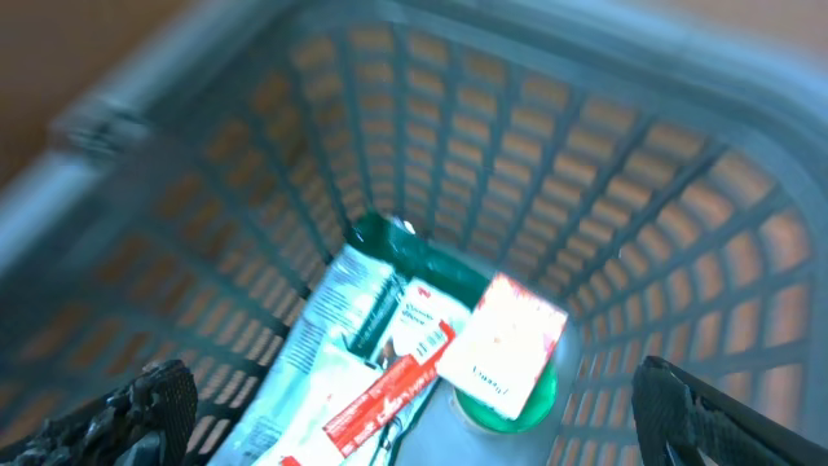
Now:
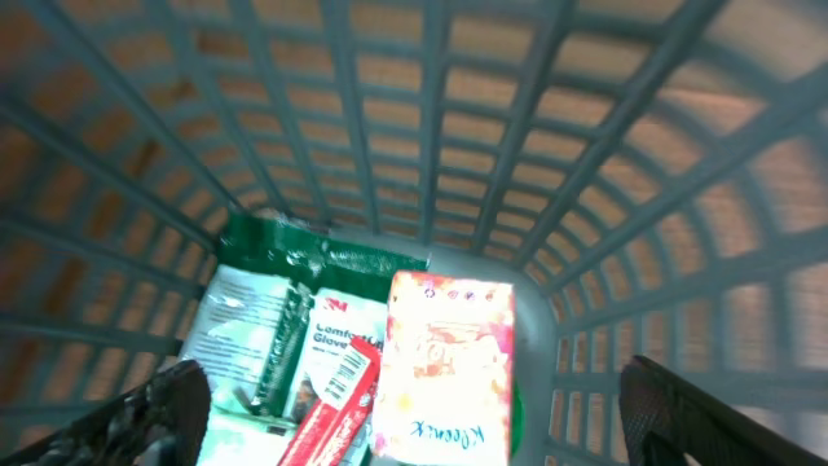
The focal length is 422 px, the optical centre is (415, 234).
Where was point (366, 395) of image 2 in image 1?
[436, 358]
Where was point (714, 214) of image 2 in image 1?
[700, 273]
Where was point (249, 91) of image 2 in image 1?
[424, 137]
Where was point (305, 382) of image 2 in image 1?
[389, 342]
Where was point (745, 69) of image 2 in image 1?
[724, 195]
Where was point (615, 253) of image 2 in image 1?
[636, 293]
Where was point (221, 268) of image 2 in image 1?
[346, 246]
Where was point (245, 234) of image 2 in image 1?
[370, 227]
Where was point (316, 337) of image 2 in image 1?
[403, 312]
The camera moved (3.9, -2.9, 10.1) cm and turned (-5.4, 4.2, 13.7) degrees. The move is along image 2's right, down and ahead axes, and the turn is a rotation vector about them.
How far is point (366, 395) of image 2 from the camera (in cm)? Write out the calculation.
In image 1: (436, 358)
Lens distortion: small
Corrected for the turn = (436, 358) rotated by (5.4, -4.2, -13.7) degrees = (429, 311)
Disparity in y = 311 - 395 = -84 px
Pixels from centre = 311 - 234 = 77 px
Depth = (focal length × move down - pixels from centre × move ahead) / disparity = (422 × (-2.9) - 77 × 10.1) / (-84) = (-1223.8 - 777.7) / (-84) = -2001.5 / (-84) = 23.8 cm
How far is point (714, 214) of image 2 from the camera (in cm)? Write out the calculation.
In image 1: (700, 273)
Lens distortion: small
Corrected for the turn = (700, 273) rotated by (5.4, -4.2, -13.7) degrees = (654, 171)
Disparity in x = 654 - 714 = -60 px
Pixels from centre = 654 - 415 = 239 px
Depth = (focal length × move right - pixels from centre × move ahead) / disparity = (422 × 3.9 - 239 × 10.1) / (-60) = (1645.8 - 2413.9) / (-60) = -768.1 / (-60) = 12.8 cm
